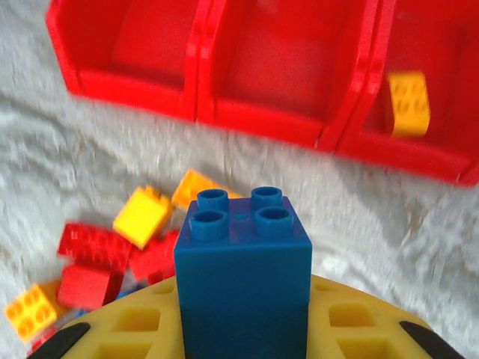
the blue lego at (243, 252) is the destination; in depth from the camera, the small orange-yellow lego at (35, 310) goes closer
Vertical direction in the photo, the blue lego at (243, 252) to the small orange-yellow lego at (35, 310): down.
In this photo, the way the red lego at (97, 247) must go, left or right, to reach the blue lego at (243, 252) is right.
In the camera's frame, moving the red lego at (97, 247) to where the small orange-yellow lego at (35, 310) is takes 3.9 cm to the left, 4.5 cm down and 2.2 cm back.
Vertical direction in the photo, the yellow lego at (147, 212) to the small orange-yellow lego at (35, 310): down.
